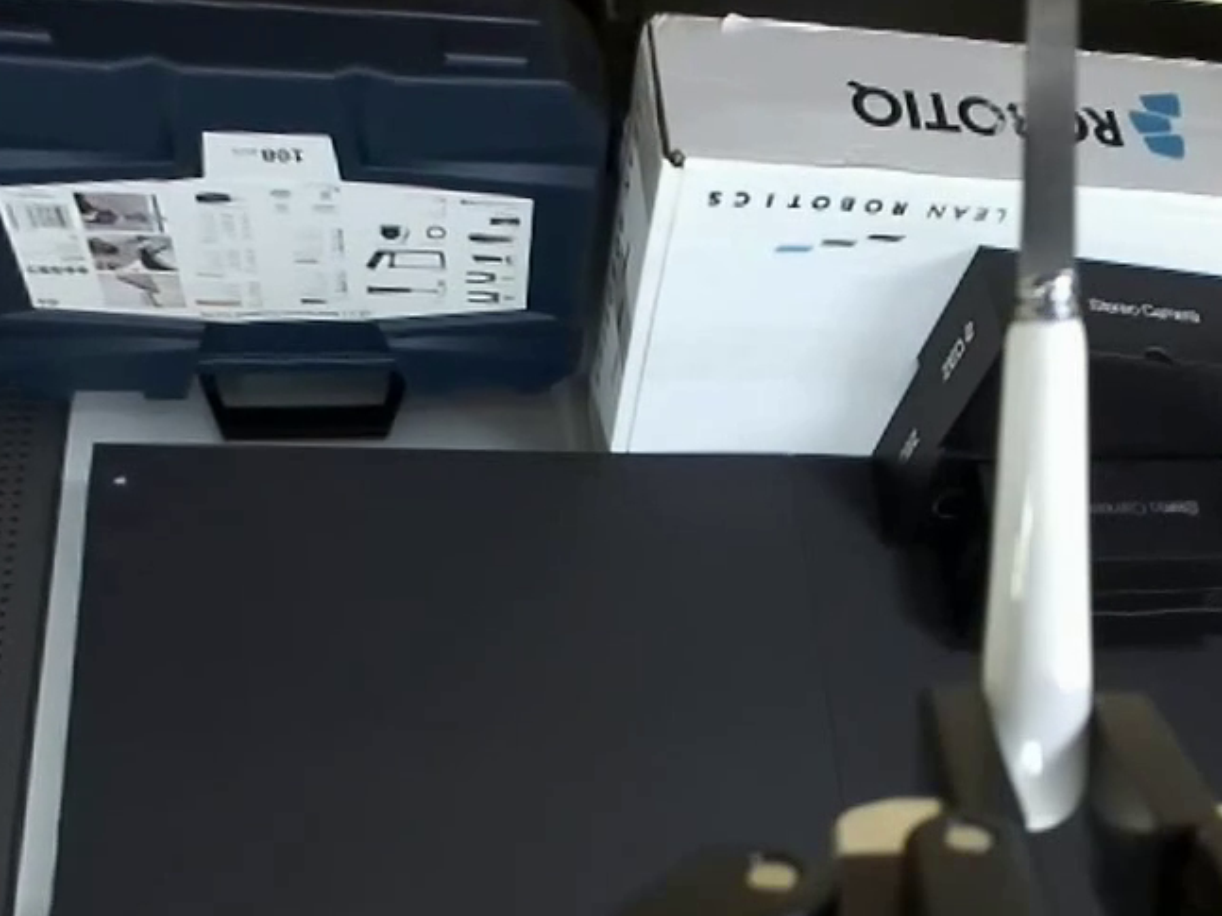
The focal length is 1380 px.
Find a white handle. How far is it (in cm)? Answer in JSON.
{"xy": [1035, 641], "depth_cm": 16.0}
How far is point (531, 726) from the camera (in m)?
0.838
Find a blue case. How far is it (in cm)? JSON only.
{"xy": [61, 61], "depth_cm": 69.0}
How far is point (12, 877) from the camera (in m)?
0.774
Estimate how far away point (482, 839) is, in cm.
80.1
